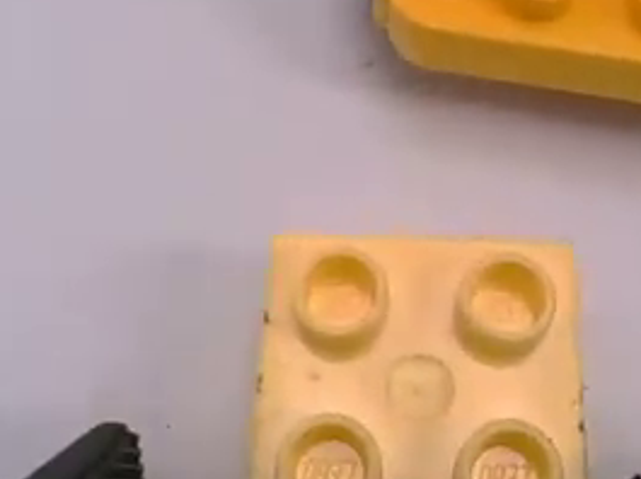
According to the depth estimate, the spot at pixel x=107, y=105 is 129 millimetres from the camera.
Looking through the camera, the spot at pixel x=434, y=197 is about 122 millimetres away.
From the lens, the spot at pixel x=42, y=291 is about 120 millimetres away.
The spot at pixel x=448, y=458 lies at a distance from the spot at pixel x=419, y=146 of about 48 millimetres.
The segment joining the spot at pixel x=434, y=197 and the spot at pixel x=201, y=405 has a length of 38 millimetres.
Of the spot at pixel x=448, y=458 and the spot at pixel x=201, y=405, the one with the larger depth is the spot at pixel x=201, y=405.
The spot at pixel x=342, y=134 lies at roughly 126 millimetres from the camera.
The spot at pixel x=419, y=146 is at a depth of 125 millimetres.
